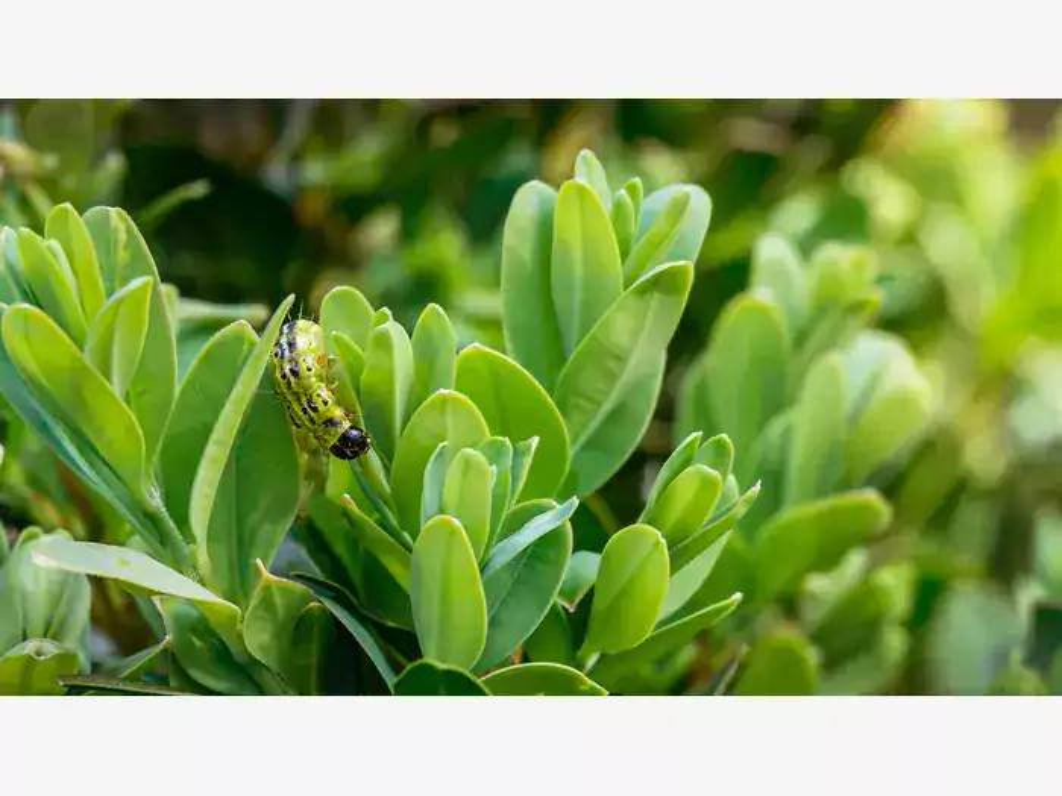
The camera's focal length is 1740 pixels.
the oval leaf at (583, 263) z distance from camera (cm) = 16.1
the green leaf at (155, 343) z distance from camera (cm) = 15.6
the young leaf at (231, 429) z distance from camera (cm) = 15.3
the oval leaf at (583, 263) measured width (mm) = 6
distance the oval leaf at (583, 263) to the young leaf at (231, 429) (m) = 0.036
